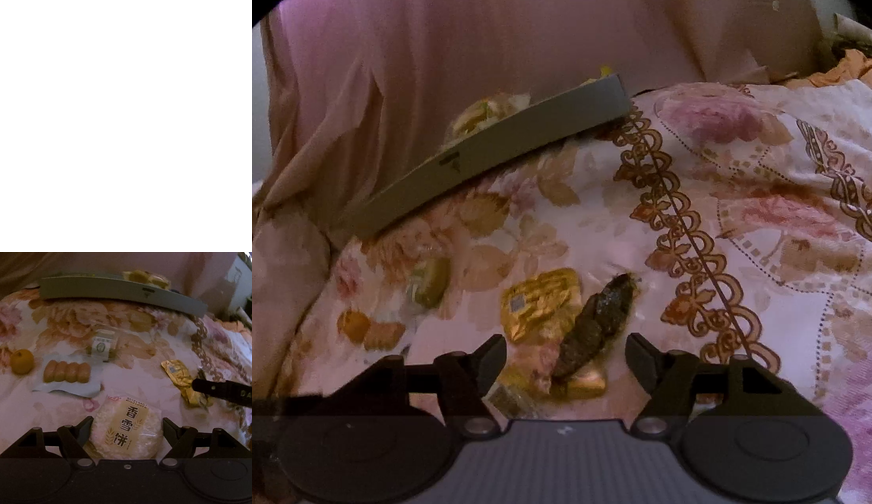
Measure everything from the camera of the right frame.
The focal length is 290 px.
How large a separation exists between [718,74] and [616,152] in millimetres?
410

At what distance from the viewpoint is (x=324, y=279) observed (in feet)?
1.34

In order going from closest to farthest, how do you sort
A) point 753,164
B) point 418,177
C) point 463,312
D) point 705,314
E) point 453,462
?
point 453,462
point 705,314
point 753,164
point 463,312
point 418,177

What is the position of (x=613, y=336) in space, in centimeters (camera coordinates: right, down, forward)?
(2.9, 4.7, 15.8)

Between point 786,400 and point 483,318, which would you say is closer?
point 786,400

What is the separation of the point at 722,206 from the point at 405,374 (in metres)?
0.22

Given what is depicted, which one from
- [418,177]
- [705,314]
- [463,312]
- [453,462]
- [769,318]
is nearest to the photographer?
[453,462]

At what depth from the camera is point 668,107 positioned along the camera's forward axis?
0.764 feet

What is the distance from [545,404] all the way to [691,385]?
0.318 feet

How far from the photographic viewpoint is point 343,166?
400 millimetres

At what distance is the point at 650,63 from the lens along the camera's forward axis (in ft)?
1.48

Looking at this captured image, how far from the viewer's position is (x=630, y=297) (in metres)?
0.18

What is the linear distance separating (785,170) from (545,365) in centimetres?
22.5

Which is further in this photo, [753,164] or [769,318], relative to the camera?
[753,164]

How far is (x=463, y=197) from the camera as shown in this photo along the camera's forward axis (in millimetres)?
274

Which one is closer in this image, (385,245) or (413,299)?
(413,299)

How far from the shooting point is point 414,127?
0.49m

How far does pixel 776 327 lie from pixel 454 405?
0.481ft

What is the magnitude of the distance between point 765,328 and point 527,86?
0.50 m

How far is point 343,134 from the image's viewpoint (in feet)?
1.18

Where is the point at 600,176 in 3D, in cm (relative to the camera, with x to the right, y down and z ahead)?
(3.3, -6.4, 24.0)

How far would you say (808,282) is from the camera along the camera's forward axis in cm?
12.4

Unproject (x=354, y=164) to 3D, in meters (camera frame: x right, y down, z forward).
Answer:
(-0.372, -0.165, 0.411)
